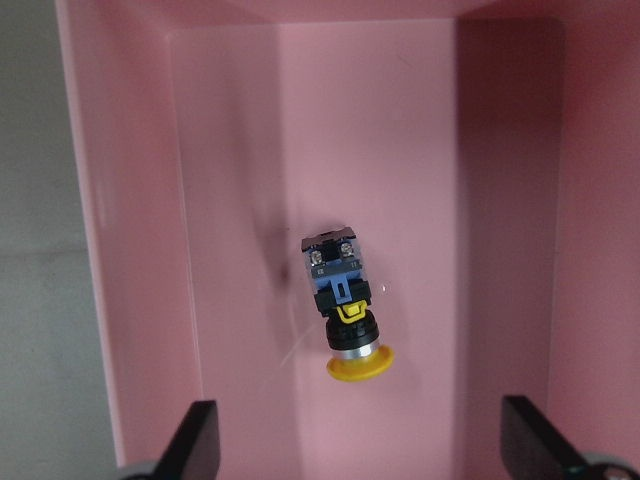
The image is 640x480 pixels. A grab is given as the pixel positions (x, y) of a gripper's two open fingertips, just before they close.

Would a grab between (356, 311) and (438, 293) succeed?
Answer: No

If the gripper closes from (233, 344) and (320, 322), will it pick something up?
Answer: No

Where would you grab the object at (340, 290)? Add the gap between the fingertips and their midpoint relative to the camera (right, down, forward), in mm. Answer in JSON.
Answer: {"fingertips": [[298, 308], [387, 289]], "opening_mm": 52, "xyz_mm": [12, 33, 265]}

